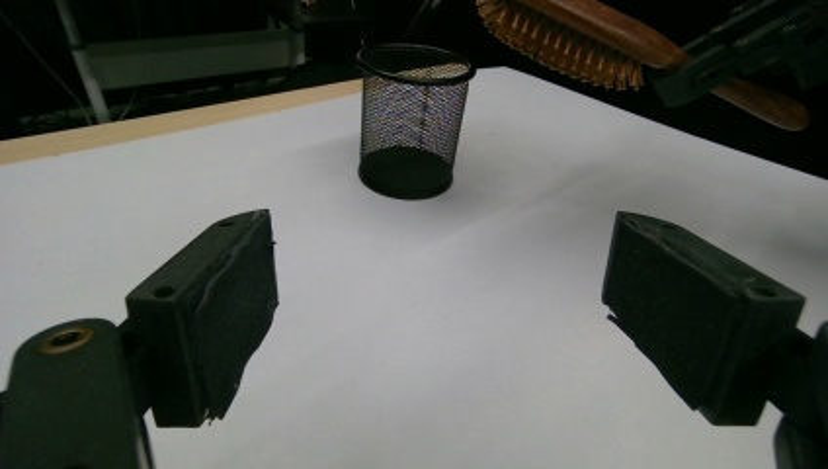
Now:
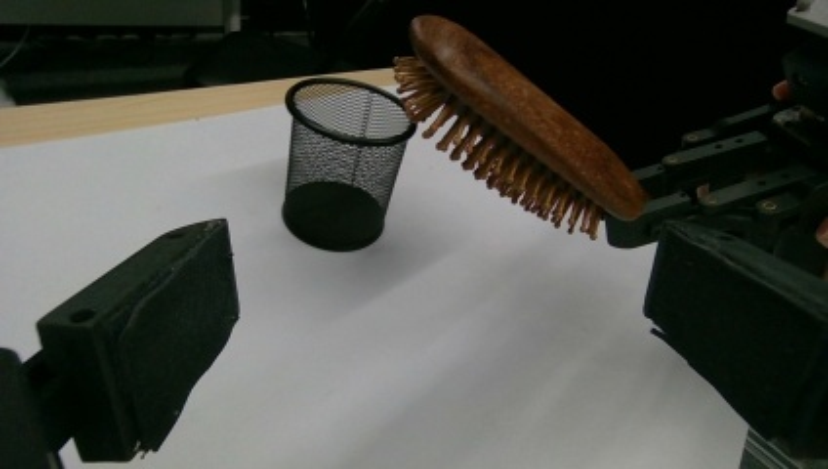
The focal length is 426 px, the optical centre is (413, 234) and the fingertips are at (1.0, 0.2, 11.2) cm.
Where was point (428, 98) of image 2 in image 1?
[494, 7]
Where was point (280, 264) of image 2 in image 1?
[359, 215]
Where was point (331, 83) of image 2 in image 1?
[394, 48]
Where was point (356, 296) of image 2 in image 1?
[431, 234]
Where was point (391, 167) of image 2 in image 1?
[457, 110]
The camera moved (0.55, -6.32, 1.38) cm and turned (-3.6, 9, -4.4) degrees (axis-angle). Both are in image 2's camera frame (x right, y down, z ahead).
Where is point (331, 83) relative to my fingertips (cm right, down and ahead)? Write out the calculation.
Same point in image 1: (394, 48)
Lens distortion: small
With the camera's turn undone = (394, 48) rotated by (3.6, -9, 4.4) degrees = (341, 8)
Shift in y = 8 - 83 = -75 px
Pixels from centre = 8 - 234 = -226 px
Depth = (focal length * move down - pixels from centre * move ahead) / shift = (426 * (-6.32) - (-226) * 1.38) / (-75) = (-2692.32 - (-311.88)) / (-75) = -2380.44 / (-75) = 31.7 cm
Right of the camera = (x - centre x) * depth / focal length = (331 - 413) * 31.7 / 426 = -6.1 cm
Down from the camera = (y - centre y) * depth / focal length = (83 - 234) * 31.7 / 426 = -11.2 cm
Offset = (right, down, depth) - fingertips = (-6.1, -11.2, 31.7) - (1.0, 0.2, 11.2) = (-7.1, -11.4, 20.5) cm
Between the fingers? no
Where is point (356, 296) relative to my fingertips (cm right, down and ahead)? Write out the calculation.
Same point in image 1: (431, 234)
Lens distortion: small
With the camera's turn undone = (431, 234) rotated by (3.6, -9, 4.4) degrees = (365, 206)
Shift in y = 206 - 296 = -90 px
Pixels from centre = 206 - 234 = -28 px
Depth = (focal length * move down - pixels from centre * move ahead) / shift = (426 * (-6.32) - (-28) * 1.38) / (-90) = (-2692.32 - (-38.64)) / (-90) = -2653.68 / (-90) = 29.5 cm
Right of the camera = (x - centre x) * depth / focal length = (356 - 413) * 29.5 / 426 = -3.9 cm
Down from the camera = (y - centre y) * depth / focal length = (296 - 234) * 29.5 / 426 = 4.3 cm
Offset = (right, down, depth) - fingertips = (-3.9, 4.3, 29.5) - (1.0, 0.2, 11.2) = (-4.9, 4.1, 18.3) cm
Between the fingers? no
